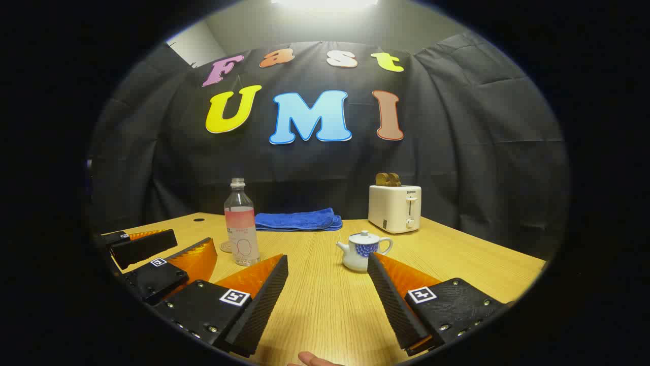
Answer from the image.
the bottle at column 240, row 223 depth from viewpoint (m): 0.26
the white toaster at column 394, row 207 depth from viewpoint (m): 0.45
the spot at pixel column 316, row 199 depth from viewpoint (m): 0.67
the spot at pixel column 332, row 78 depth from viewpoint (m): 0.66
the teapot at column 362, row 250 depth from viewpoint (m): 0.26
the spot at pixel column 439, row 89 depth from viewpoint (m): 0.59
